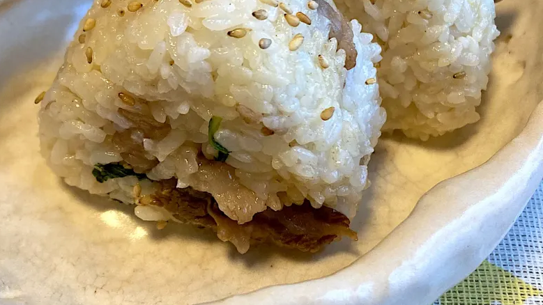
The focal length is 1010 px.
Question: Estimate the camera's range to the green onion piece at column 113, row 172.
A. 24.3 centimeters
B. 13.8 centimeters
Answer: A

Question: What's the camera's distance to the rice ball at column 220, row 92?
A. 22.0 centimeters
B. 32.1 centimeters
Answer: A

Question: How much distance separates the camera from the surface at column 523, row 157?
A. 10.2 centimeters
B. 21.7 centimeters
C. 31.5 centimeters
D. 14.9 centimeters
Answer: B

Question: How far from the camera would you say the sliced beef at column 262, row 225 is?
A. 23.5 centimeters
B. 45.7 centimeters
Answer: A

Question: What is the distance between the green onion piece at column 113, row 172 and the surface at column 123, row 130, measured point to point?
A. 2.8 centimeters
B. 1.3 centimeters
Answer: B

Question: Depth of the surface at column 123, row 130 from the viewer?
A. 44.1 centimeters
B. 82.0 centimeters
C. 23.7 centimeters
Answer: C

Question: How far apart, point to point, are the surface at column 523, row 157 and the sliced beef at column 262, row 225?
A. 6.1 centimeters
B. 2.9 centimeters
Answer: A

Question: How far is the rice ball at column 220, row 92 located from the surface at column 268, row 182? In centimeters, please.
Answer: 2.6 centimeters

